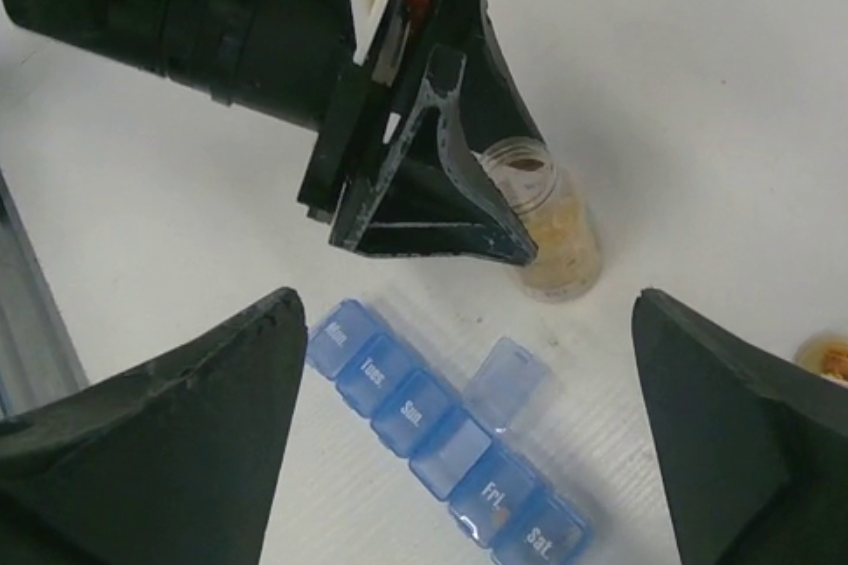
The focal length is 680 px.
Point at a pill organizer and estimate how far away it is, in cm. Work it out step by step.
Location: (448, 432)
Endpoints: (415, 475), (539, 361)
Apparent size = √((539 - 415)² + (475 - 361)²) = 168 px
Real size ≈ 8.1 cm
Depth = focal length · real size / apparent size = 680 · 8.1 / 168 = 32.8 cm
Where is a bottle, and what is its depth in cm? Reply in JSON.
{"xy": [541, 191], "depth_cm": 28.1}
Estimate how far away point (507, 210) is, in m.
0.265
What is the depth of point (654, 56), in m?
0.395
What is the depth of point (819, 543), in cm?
7.1
